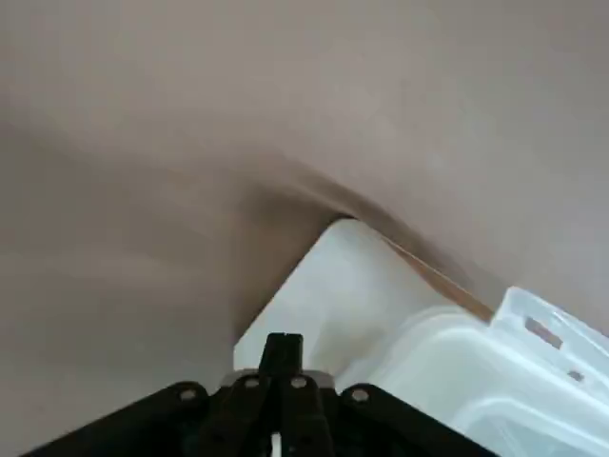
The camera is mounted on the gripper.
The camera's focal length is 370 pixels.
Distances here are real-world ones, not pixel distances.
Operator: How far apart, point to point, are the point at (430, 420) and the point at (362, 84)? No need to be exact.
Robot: The segment joining the point at (430, 420) and the point at (362, 84) has a length of 17 cm.
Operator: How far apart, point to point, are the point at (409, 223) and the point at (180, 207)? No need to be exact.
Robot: The segment joining the point at (409, 223) and the point at (180, 207) has a length of 15 cm.
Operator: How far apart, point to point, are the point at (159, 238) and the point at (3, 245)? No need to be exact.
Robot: The segment joining the point at (159, 238) and the point at (3, 245) has a length of 8 cm.
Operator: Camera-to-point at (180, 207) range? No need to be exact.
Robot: The z-distance from the camera to the point at (180, 207) is 21 cm.
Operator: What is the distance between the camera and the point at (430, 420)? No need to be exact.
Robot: The range from the camera to the point at (430, 420) is 9 cm.
